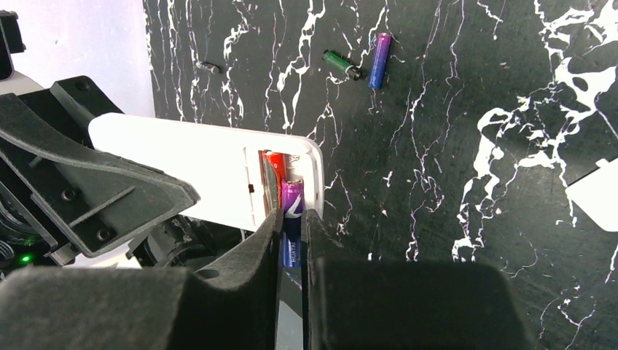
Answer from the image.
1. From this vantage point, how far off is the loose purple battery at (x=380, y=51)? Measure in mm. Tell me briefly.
It's 251 mm away.
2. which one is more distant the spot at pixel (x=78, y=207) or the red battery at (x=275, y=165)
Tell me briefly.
The spot at pixel (x=78, y=207) is the farther one.
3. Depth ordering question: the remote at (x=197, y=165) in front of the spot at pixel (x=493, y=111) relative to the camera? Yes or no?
Yes
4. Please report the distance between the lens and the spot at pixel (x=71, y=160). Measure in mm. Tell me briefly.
Approximately 162 mm.
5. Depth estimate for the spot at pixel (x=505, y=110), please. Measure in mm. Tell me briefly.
Roughly 210 mm from the viewpoint.
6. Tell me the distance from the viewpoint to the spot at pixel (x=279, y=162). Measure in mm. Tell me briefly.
Roughly 143 mm.
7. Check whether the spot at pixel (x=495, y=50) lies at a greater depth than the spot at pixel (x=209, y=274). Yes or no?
Yes
